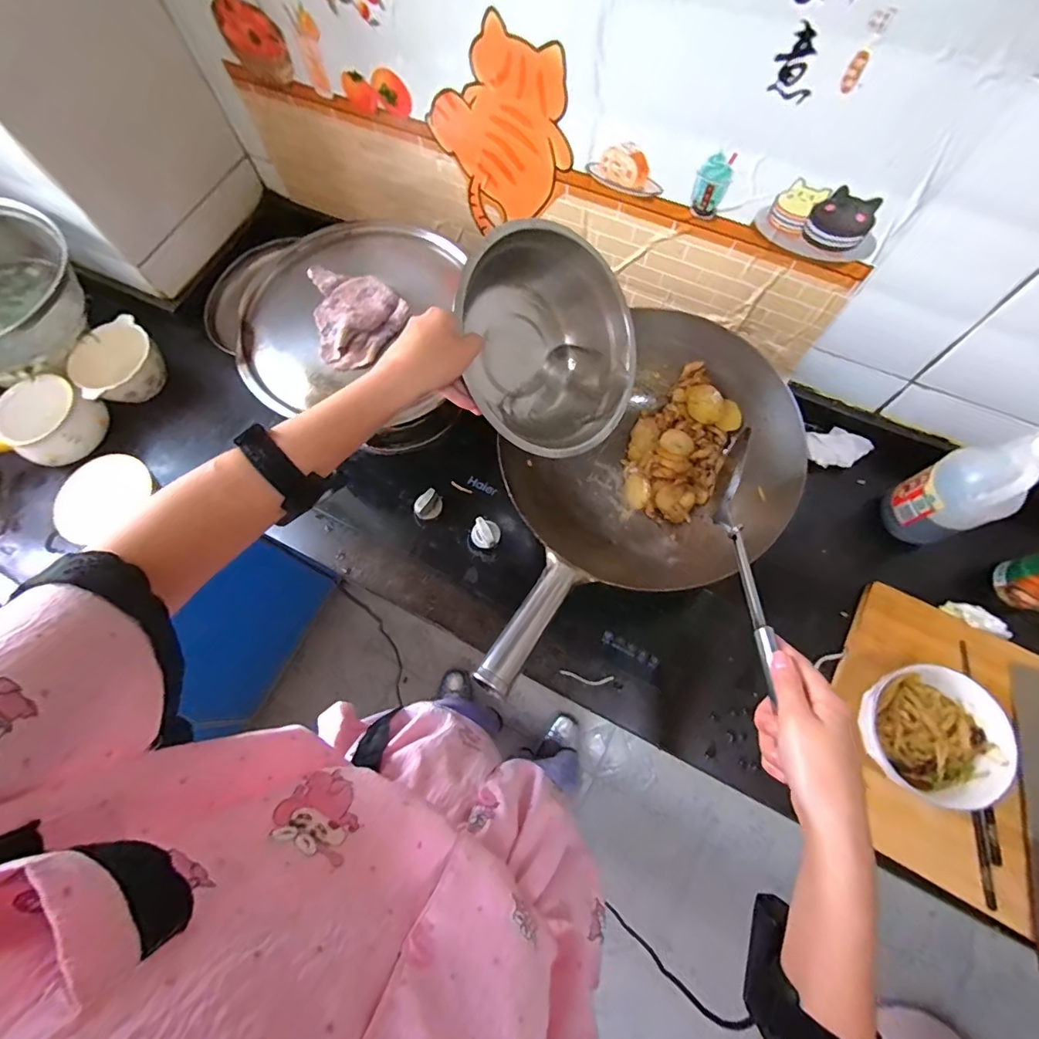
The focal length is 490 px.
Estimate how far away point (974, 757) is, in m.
0.500
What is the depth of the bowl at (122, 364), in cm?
76.4
